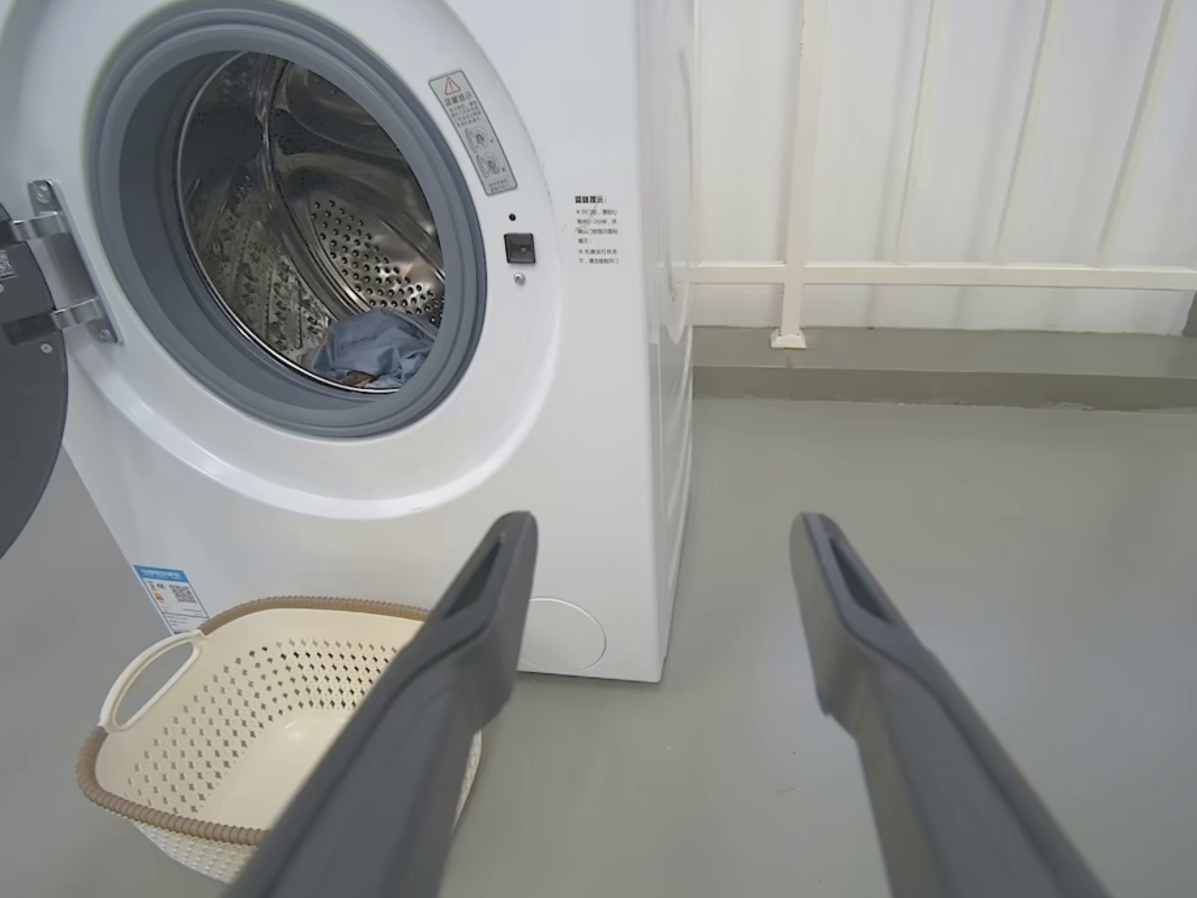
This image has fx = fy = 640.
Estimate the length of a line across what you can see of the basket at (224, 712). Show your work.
Real span ≈ 21.8 cm
Edges: (139, 828), (309, 598)
Apparent span = √((309 − 139)² + (828 − 598)²) = 286 px
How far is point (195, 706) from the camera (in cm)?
55.9
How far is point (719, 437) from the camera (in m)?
1.108
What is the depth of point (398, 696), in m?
0.066
